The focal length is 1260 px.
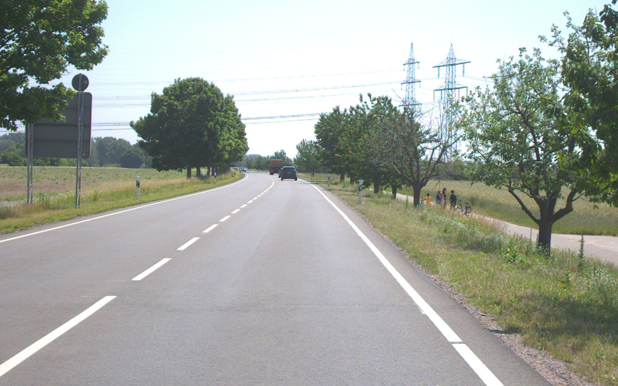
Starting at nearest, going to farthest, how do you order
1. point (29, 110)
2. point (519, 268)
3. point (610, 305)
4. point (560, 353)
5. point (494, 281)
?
point (560, 353), point (610, 305), point (494, 281), point (519, 268), point (29, 110)

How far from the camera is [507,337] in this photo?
11500 mm

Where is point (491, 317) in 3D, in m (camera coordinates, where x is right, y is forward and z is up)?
(1.91, 13.12, -1.29)

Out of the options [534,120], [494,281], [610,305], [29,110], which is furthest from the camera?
[29,110]

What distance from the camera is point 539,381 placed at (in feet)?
29.6

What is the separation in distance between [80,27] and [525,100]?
46.7ft

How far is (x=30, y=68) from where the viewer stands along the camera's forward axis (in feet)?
126

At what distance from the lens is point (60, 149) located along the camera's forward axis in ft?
142

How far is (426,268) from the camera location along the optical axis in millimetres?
19092

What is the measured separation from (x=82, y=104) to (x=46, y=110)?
23.2 feet

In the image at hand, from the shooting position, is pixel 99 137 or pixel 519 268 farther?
pixel 99 137

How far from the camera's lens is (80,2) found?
35.0 metres

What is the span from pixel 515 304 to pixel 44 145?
3133 cm

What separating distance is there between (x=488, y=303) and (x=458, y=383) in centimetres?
534

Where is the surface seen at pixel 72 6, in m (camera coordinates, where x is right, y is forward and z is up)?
(-6.67, 35.44, 5.22)

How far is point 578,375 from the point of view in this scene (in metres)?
9.45

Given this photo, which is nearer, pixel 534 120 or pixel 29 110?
pixel 534 120

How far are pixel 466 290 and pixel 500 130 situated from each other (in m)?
12.5

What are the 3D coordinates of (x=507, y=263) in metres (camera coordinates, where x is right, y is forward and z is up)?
(3.46, 21.93, -1.22)

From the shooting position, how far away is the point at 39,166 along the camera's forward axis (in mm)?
42771

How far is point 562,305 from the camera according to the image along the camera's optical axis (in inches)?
572

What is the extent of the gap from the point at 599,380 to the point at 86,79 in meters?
35.9

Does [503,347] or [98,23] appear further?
[98,23]
